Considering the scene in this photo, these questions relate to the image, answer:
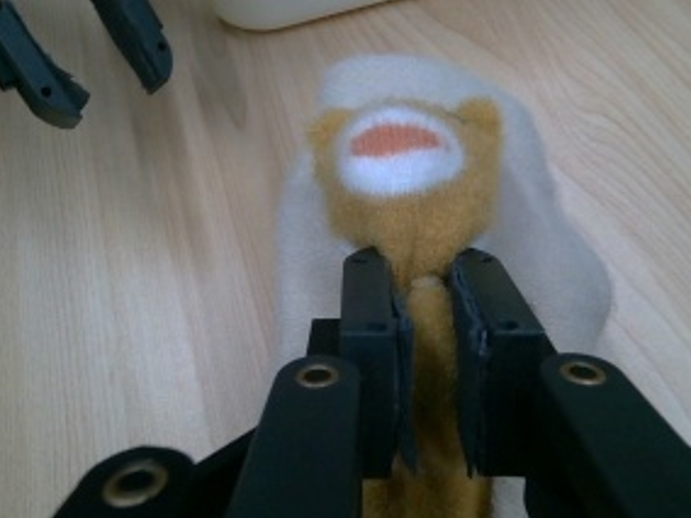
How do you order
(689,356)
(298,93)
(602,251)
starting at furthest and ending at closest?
(298,93) → (602,251) → (689,356)

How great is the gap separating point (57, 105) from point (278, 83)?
0.108 metres

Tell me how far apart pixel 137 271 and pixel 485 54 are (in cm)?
19.1

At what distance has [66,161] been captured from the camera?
24.4 centimetres

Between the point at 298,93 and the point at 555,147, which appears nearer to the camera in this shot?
the point at 555,147

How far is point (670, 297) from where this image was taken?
197 mm

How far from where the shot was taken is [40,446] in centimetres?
18.8

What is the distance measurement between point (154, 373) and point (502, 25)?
0.232 m

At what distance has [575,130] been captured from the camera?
23.5 cm

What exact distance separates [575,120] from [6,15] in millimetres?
223

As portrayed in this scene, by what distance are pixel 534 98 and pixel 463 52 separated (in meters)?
0.044

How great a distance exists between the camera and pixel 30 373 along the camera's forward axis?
7.90 inches

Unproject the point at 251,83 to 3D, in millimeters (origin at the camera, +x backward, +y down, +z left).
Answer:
(-258, -85, 45)

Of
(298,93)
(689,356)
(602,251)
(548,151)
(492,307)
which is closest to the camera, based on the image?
(492,307)

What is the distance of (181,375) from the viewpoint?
0.196m

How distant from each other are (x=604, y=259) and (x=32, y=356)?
8.80 inches

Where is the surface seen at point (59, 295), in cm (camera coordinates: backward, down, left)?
(-21.4, 1.4, 11.3)

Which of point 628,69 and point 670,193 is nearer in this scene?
point 670,193

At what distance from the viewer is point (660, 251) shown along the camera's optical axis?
20.6cm

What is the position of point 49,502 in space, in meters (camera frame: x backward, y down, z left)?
(-0.180, 0.081, 0.098)

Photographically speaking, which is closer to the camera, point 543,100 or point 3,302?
point 3,302

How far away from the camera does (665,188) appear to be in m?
0.218

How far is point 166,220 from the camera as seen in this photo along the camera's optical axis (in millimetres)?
226
